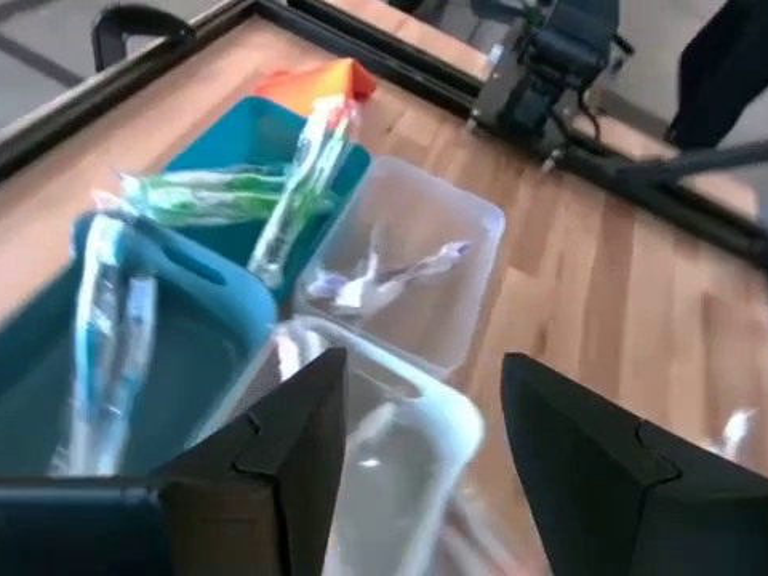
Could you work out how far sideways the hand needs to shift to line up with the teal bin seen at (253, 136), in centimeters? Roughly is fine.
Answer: Roughly 13 cm left.
